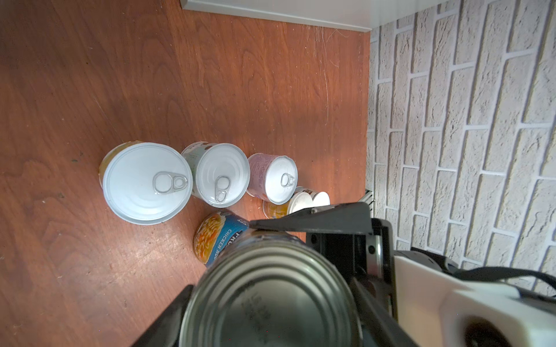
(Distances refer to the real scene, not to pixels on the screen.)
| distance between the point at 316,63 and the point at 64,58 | 40.2 centimetres. |
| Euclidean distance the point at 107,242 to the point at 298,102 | 37.3 centimetres. |
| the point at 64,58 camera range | 17.9 centimetres. |
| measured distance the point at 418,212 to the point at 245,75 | 70.8 centimetres. |
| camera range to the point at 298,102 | 40.5 centimetres. |
